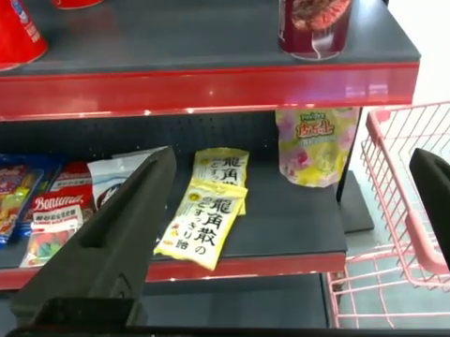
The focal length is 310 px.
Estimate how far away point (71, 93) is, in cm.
28.8
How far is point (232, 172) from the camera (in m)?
0.714
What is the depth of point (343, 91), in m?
0.290
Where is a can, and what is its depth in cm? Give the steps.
Pixel: (313, 19)
Edges: (278, 30), (347, 30)
Size in pixels = 347 - 278 = 69 px
True size ~ 6.0 cm
Distance from the camera = focal length * true size / size in pixels = 310 * 6.0 / 69 = 27.0 cm
